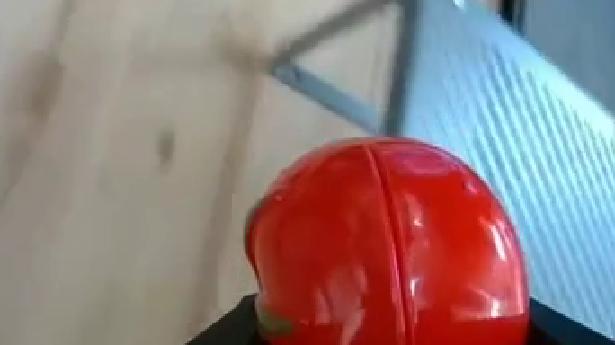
What is the direct line distance between the surface at (529, 151) and the surface at (382, 250)?

The distance is about 25.3 centimeters.

Camera-to-red ball at (389, 297) range?

That's 7.9 centimeters.

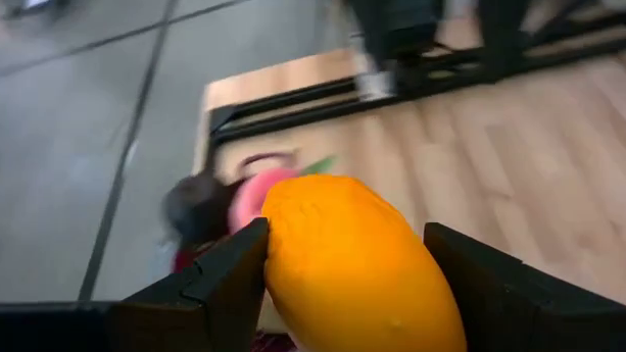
What is the direct line distance between the pink ball at (252, 194) and the surface at (212, 18)?

The distance is about 265.2 centimeters.

Camera-to-pink ball at (252, 194) range?

That's 24.2 centimeters.

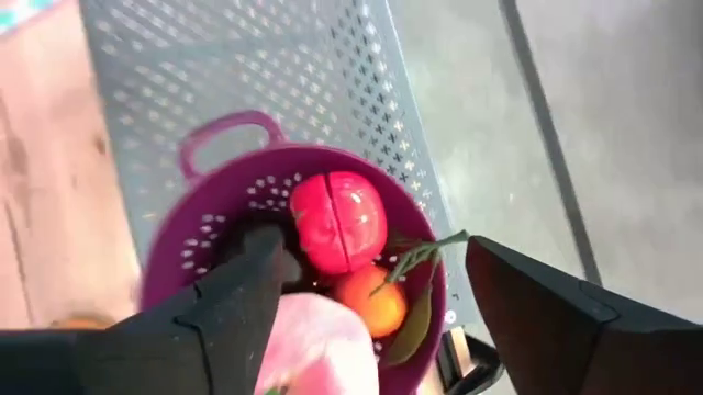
What is the direct line distance between the purple bowl at (198, 237) and the surface at (476, 283)?

The distance is about 13.8 centimeters.

Camera-to-surface at (441, 45) range?

That's 145.3 centimeters.

